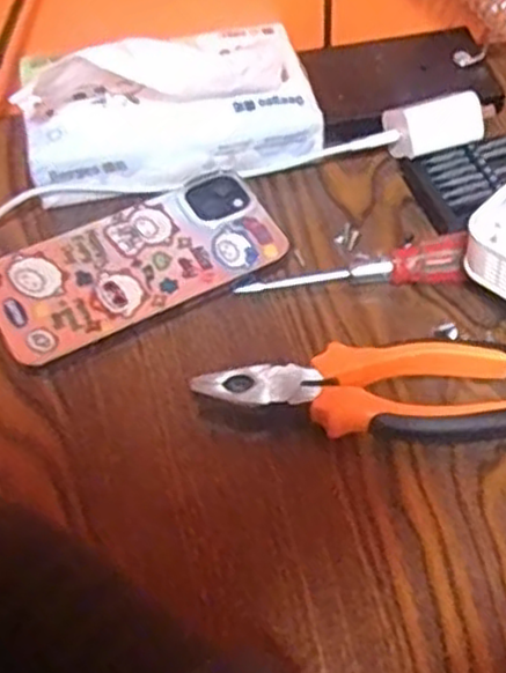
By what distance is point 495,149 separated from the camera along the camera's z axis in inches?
18.36

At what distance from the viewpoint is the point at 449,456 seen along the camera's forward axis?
37.0 centimetres

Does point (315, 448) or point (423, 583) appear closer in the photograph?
point (423, 583)

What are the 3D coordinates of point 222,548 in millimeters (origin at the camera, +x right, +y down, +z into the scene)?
(-12, 91, 356)

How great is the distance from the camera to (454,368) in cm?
38.8

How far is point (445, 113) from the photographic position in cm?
45.2

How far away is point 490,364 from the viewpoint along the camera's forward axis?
0.385m

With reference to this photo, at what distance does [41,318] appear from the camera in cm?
42.1

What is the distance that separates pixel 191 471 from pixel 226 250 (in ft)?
0.401

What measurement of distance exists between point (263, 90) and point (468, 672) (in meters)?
0.306

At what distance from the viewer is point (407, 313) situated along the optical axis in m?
0.426

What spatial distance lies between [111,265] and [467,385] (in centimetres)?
18.7

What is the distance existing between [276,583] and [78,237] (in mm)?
211

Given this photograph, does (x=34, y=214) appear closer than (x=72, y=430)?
No

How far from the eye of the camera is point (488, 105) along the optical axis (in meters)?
0.458

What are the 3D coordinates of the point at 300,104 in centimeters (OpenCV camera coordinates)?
(2.7, -12.2, 45.5)

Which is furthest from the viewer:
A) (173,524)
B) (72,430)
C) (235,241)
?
(235,241)

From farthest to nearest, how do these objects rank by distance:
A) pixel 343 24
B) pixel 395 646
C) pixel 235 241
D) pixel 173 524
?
pixel 343 24 > pixel 235 241 > pixel 173 524 > pixel 395 646

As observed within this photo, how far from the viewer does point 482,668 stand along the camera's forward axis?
315 millimetres

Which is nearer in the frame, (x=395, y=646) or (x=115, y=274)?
(x=395, y=646)

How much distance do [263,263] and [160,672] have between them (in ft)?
0.677

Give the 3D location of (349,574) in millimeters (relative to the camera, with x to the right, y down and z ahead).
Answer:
(40, 100, 342)

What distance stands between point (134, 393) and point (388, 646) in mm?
167
